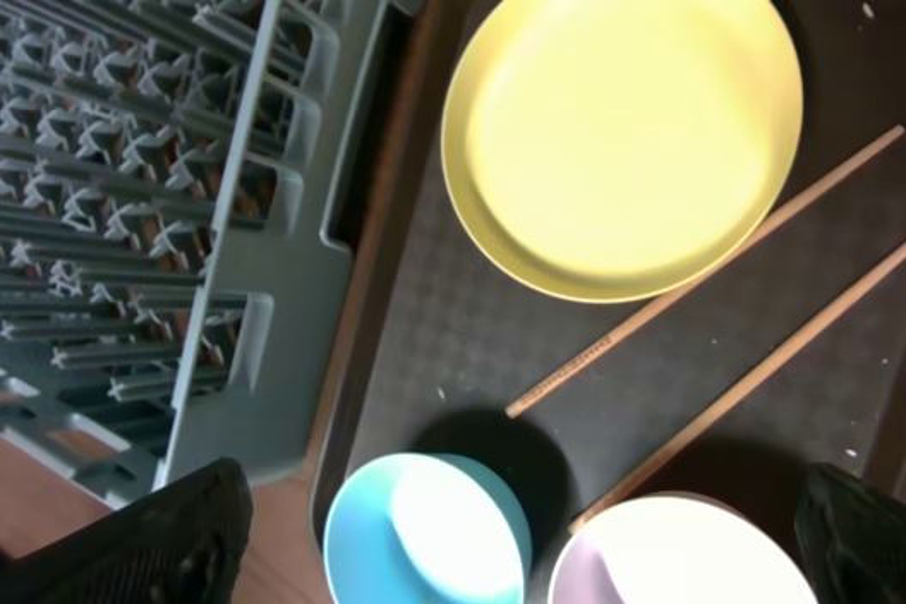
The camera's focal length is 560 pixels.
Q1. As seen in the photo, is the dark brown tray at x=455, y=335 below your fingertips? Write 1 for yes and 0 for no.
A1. 0

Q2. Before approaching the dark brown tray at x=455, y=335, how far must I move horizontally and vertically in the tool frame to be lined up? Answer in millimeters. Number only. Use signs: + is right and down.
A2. (-38, 83)

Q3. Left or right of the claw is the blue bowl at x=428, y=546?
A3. left

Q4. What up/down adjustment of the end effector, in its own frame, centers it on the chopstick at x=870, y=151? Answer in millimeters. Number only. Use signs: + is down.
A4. -30

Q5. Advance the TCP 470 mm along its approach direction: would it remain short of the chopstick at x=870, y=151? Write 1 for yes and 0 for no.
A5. 0

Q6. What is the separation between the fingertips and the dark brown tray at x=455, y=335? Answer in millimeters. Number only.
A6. 243

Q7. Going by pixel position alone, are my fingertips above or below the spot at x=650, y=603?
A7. above

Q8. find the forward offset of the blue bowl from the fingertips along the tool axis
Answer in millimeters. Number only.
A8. 174

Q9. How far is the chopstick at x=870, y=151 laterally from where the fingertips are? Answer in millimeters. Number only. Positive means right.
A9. 164

